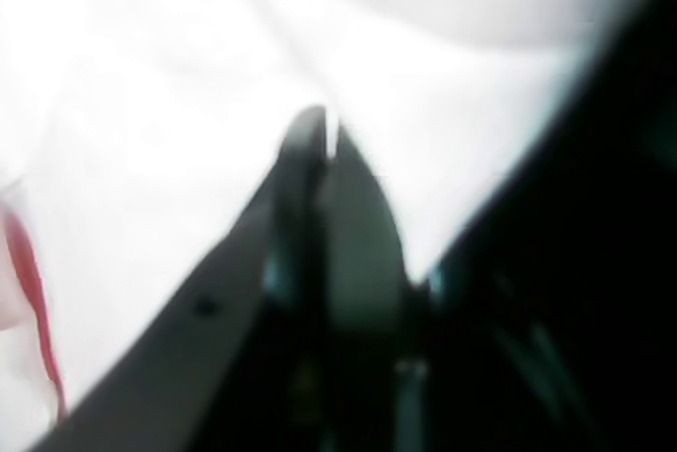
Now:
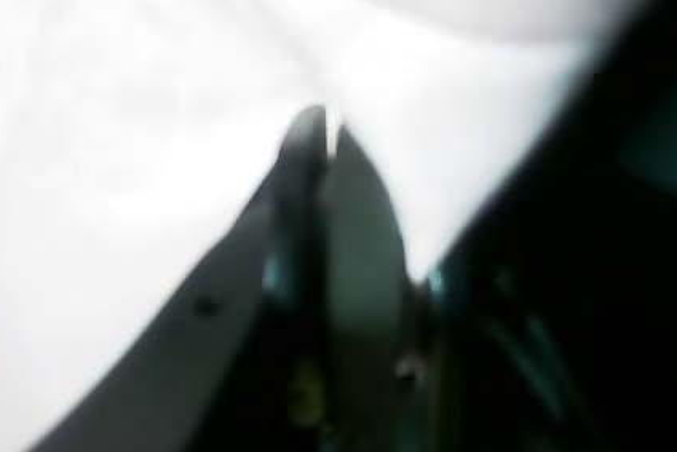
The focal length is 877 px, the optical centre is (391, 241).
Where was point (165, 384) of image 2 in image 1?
on the gripper
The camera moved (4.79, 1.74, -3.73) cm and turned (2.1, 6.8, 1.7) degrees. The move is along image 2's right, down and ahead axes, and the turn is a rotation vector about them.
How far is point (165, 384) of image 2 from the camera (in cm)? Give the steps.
Match in image 1: it moves with the camera, so can't triangulate
Estimated depth ≈ 7.4 cm
